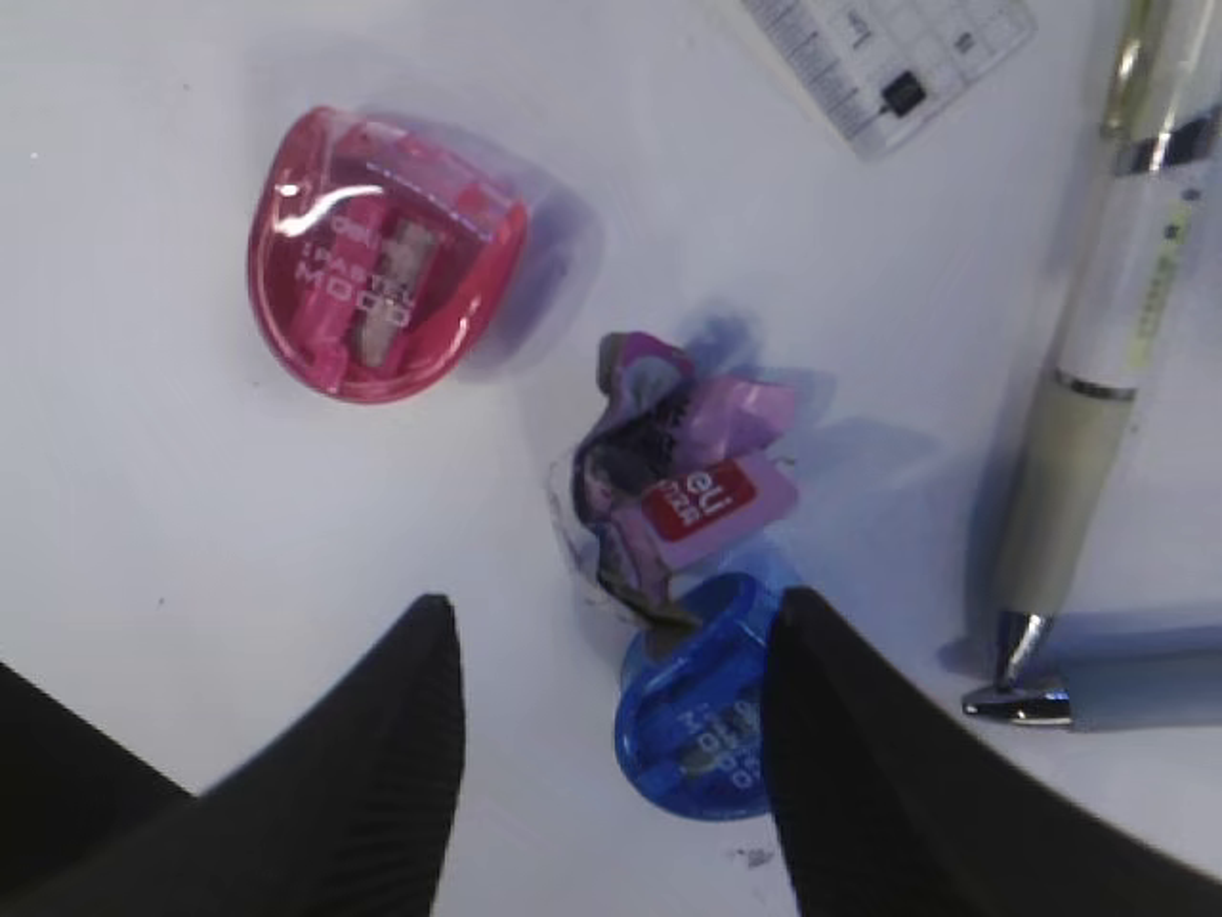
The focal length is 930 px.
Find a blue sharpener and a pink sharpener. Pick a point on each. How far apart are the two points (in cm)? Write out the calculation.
Blue sharpener: at (703, 703), depth ≈ 15.6 cm
Pink sharpener: at (382, 258), depth ≈ 13.8 cm
Gap across the image ≈ 8.6 cm
Depth gap = 15.6 − 13.8 = 1.8 cm
Straight-line distance = √(gap across the image² + depth gap²) = √(8.6² + 1.8²) = 8.8 cm
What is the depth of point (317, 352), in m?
0.143
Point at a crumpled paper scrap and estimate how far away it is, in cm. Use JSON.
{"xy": [659, 490], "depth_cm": 13.5}
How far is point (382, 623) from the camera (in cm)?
18.1
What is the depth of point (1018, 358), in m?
0.150
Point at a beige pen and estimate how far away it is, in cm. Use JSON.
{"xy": [1117, 342], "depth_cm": 13.9}
